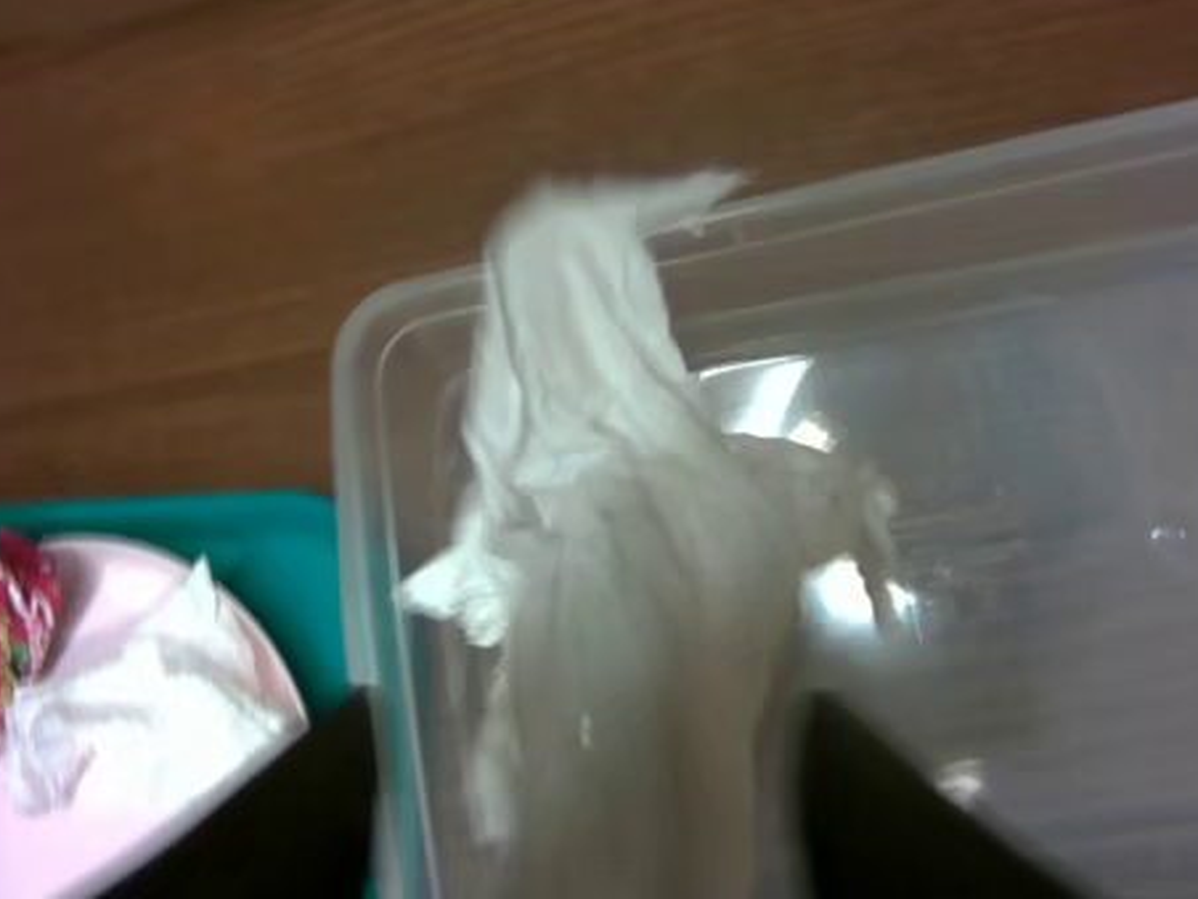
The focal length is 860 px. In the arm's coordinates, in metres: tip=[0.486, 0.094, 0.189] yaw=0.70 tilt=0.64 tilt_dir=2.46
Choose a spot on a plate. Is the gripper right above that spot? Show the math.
Plate: at (59, 855)
Where the gripper would land: (669, 639)
Error right in the image ≈ -0.210 m
Error up in the image ≈ -0.077 m
Image right, in the arm's axes = (cos(yaw), sin(yaw)) = (cos(0.70), sin(0.70)) = (0.765, 0.644)
Image up, in the arm's axes = (-sin(yaw), cos(yaw)) = (-0.644, 0.765)
Move = error right × image right + error up × image up = -0.210 × (0.765, 0.644) + (-0.077) × (-0.644, 0.765) = (-0.111, -0.194) m
New position = tip + move = (0.486, 0.094) + (-0.111, -0.194) = (0.375, -0.100) m
Distance to move = √((-0.111)² + (-0.194)²) = 0.224 m
Lined up (within 0.02 m)? 0.224 ≥ 0.02, so no
